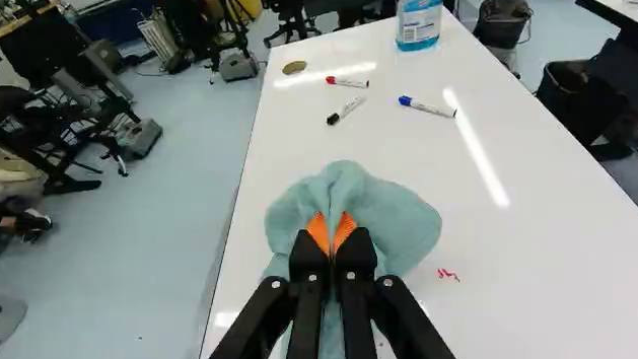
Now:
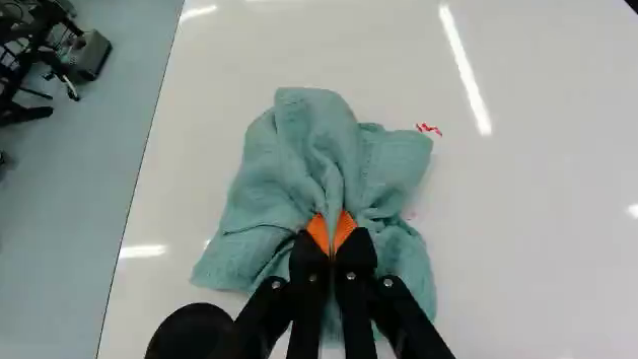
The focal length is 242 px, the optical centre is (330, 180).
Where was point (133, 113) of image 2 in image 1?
[173, 189]
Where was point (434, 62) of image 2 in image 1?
[447, 213]
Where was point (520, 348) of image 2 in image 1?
out of view
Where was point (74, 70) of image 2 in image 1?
[127, 150]
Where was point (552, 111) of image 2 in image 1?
[544, 264]
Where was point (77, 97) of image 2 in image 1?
[126, 173]
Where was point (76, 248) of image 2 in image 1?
[100, 323]
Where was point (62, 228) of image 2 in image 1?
[90, 300]
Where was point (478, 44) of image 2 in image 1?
[480, 199]
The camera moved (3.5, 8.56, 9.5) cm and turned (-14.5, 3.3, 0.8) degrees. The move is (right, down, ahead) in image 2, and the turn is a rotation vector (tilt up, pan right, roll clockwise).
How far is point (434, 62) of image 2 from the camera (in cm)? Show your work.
In image 1: (447, 213)
Lens distortion: small
Corrected for the turn = (447, 213) rotated by (14.5, -3.3, -0.8) degrees = (430, 150)
Disparity in y = 150 - 62 = 88 px
Pixels from centre = 150 - 180 = -30 px
Depth = (focal length * move down - pixels from centre * move ahead) / disparity = (242 * 8.56 - (-30) * 9.5) / 88 = (2071.52 - (-285)) / 88 = 2356.52 / 88 = 26.8 cm
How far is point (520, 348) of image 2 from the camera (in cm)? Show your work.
In image 1: out of view, so can't triangulate
Estimated depth ~ 15.0 cm
